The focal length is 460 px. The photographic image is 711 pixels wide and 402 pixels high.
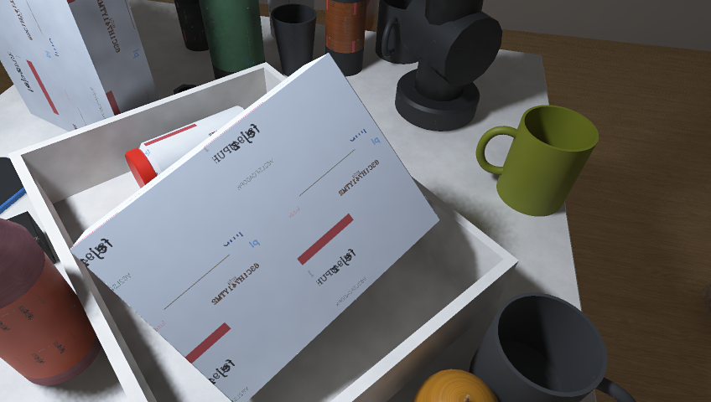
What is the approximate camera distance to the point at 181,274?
0.300 metres

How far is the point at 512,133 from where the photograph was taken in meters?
0.499

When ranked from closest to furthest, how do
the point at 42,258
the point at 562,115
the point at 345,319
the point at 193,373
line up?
the point at 42,258 → the point at 193,373 → the point at 345,319 → the point at 562,115

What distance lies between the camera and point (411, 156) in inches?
23.32

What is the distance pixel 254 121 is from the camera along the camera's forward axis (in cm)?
30.6

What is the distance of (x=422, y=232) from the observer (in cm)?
37.0

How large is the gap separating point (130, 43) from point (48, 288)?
286 millimetres

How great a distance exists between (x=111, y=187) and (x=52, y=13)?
187 mm

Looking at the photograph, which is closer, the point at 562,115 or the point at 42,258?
the point at 42,258

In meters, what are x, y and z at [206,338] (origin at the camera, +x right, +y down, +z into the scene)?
(-0.102, 0.094, 0.312)

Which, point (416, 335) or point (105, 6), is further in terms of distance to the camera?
point (105, 6)

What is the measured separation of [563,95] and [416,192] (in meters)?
2.239

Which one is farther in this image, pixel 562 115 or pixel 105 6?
pixel 562 115

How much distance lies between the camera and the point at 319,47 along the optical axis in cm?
77.4

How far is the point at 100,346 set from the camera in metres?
0.398

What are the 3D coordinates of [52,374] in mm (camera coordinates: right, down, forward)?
(-243, 139, 365)

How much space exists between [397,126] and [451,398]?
394mm

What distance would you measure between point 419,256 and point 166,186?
0.902 feet

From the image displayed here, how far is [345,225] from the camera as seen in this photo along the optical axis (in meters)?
0.342

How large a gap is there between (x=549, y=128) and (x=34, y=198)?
0.537 meters

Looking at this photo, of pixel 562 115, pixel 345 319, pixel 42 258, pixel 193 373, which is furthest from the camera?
pixel 562 115

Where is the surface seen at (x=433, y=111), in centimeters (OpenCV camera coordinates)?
(10.4, -11.9, 60.6)

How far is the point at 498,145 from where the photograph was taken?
0.616 meters
